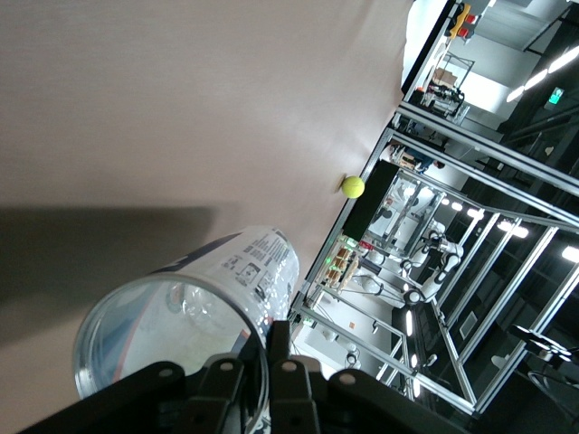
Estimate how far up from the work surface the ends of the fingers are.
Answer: I'd estimate 4.4 in.
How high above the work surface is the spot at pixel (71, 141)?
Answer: It's 0.0 in up.
